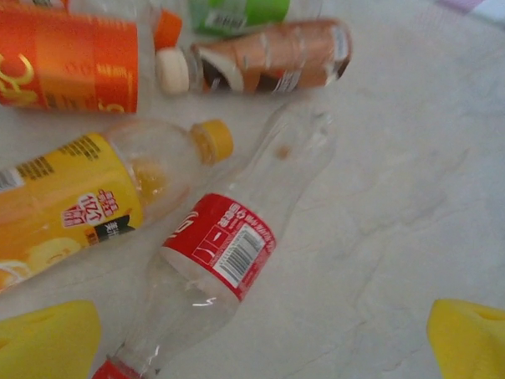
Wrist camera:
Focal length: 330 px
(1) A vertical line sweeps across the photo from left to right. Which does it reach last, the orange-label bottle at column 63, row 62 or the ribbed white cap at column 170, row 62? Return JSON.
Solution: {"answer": "the ribbed white cap"}
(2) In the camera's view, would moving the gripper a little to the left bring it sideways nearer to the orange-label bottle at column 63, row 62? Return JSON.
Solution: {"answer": "yes"}
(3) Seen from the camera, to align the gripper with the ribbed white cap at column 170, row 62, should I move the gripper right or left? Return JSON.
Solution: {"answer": "left"}
